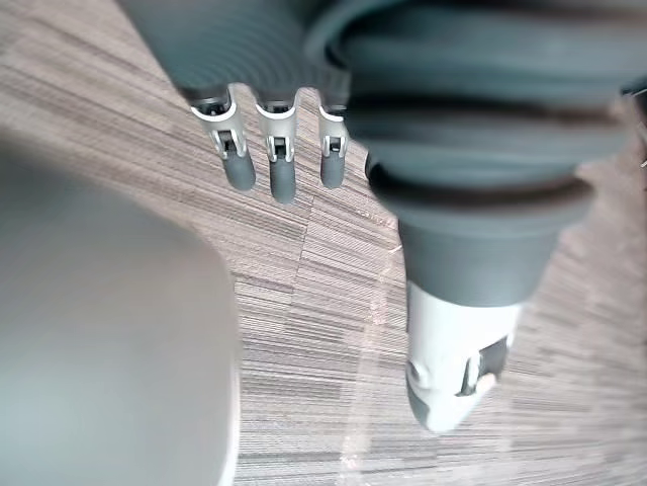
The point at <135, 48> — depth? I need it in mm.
492 mm
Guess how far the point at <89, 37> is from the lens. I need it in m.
0.462 m
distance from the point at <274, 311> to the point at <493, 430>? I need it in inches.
27.6 in
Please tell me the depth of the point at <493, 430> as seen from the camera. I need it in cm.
82.5 cm
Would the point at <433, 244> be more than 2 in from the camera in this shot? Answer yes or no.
Yes
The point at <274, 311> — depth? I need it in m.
0.572 m
